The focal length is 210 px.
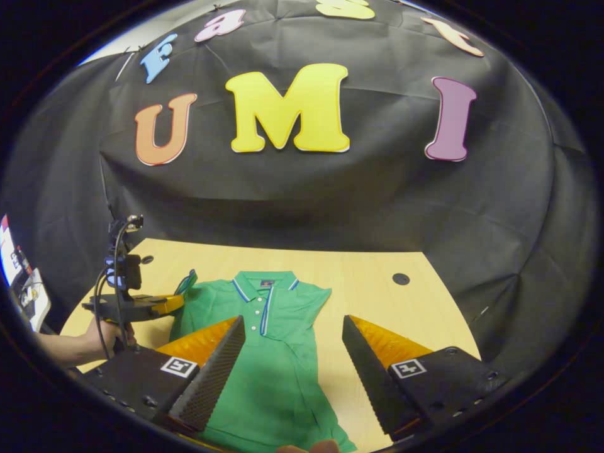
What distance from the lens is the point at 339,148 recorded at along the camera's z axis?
0.491m

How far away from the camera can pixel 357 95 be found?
0.399m

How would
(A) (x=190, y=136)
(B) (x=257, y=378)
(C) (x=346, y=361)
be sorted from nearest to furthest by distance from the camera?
1. (B) (x=257, y=378)
2. (C) (x=346, y=361)
3. (A) (x=190, y=136)

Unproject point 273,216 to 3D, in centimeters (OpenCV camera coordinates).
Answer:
(-9.1, -3.8, 63.9)

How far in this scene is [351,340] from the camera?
0.387ft

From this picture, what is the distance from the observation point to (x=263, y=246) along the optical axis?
0.714 metres

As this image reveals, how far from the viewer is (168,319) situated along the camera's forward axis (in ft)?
1.154

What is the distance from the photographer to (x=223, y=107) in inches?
18.80

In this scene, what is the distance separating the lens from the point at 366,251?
661 mm

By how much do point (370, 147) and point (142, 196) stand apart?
881 mm

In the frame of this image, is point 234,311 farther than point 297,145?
No

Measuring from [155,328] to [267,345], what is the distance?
0.276 m

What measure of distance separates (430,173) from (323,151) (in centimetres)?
31.8

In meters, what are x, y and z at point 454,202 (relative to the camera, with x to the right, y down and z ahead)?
(0.477, -0.089, 0.490)

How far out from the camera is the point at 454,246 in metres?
0.529

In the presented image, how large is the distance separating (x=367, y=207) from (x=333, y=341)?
42.3cm

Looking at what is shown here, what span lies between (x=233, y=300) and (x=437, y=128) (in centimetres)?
73.1

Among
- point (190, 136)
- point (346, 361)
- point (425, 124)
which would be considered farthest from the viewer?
point (190, 136)

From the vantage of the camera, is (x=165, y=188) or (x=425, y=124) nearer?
(x=425, y=124)

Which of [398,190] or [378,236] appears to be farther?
[378,236]

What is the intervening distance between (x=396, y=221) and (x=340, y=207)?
7.36 inches

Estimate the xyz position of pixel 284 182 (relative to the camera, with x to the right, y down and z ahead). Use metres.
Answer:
(-0.049, -0.146, 0.570)

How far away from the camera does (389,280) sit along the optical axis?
1.671ft
